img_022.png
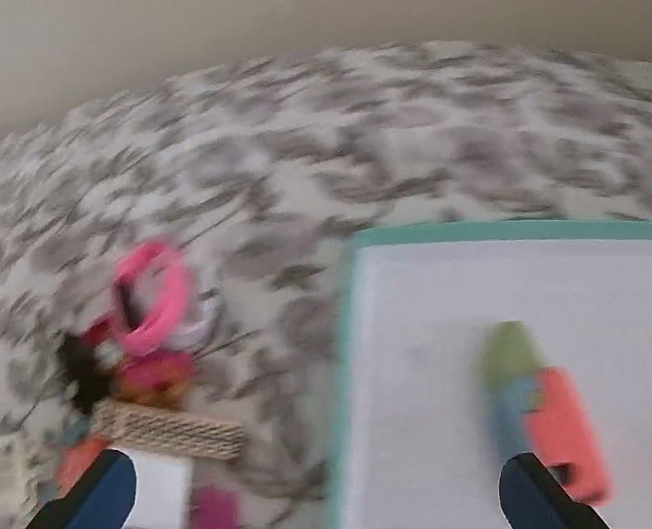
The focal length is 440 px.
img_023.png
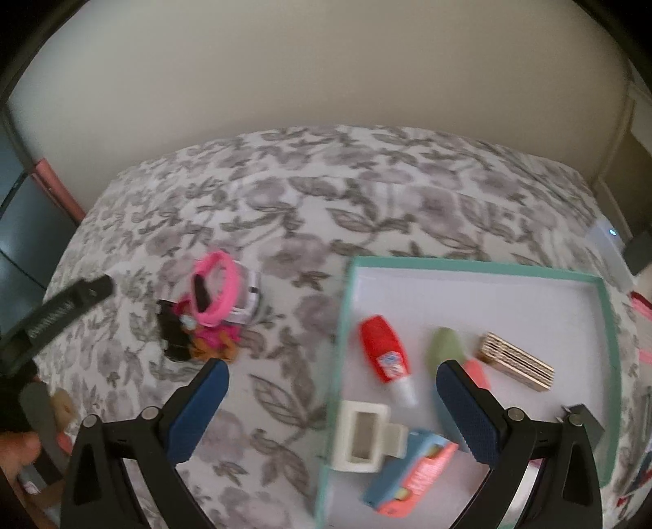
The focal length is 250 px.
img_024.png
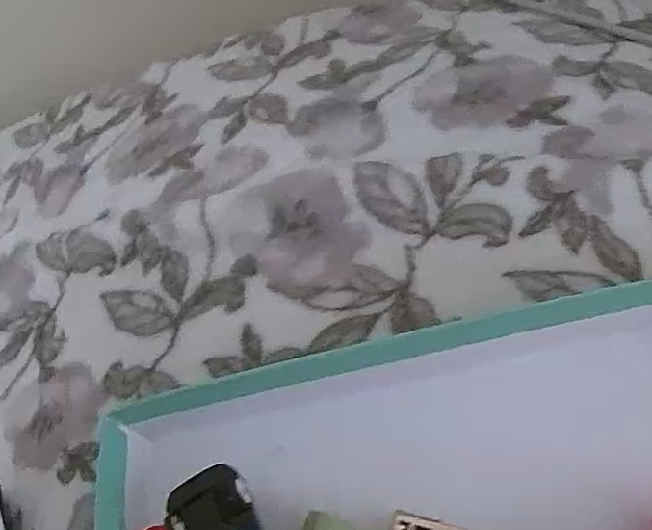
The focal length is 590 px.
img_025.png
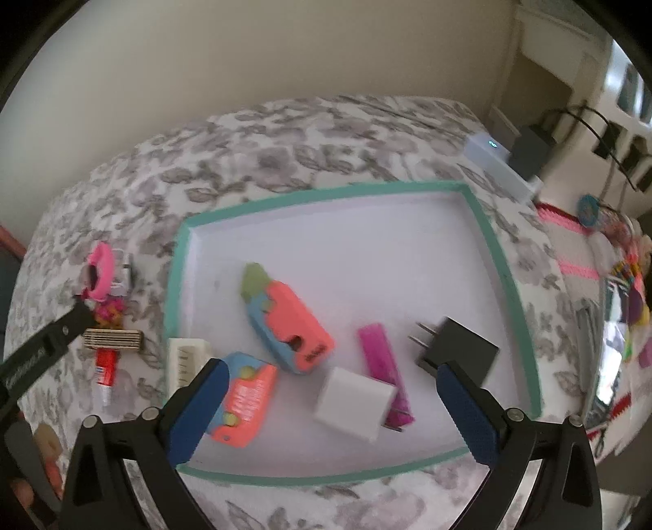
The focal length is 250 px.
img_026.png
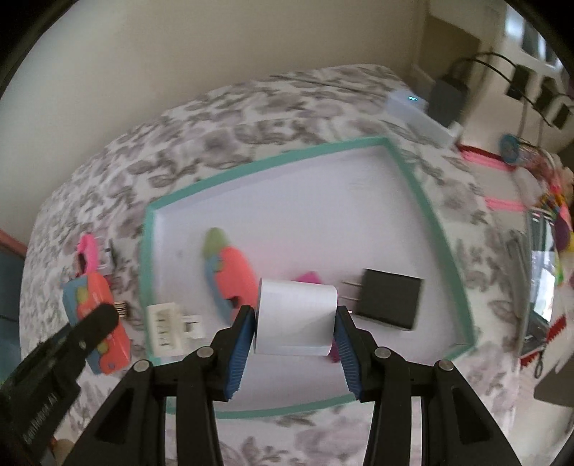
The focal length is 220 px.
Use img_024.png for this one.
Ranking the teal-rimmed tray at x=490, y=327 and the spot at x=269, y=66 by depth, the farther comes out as the spot at x=269, y=66.
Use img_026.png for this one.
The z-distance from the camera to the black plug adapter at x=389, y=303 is 15.4 centimeters.
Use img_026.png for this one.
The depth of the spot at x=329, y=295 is 11.3 centimeters.
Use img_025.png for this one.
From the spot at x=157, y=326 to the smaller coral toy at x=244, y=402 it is 13.5 centimeters.
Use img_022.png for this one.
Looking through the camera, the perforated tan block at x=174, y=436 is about 20.4 centimeters away.
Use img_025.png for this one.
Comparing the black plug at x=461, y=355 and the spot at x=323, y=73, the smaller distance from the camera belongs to the black plug at x=461, y=355.
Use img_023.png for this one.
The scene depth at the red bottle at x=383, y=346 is 17.8 centimeters.
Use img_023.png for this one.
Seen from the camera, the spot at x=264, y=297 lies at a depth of 24.1 centimeters.
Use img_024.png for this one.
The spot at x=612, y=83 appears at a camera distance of 28.9 centimeters.
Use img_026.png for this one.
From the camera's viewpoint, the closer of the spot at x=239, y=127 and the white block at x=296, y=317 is the white block at x=296, y=317.
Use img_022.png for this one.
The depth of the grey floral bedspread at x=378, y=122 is 35.4 centimeters.
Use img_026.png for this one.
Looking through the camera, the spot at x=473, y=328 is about 13.2 centimeters away.
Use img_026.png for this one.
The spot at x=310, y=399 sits 16.2 centimeters from the camera.
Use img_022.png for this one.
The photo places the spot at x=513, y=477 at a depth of 8.9 centimeters.
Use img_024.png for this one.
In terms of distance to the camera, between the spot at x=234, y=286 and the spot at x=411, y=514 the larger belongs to the spot at x=234, y=286.
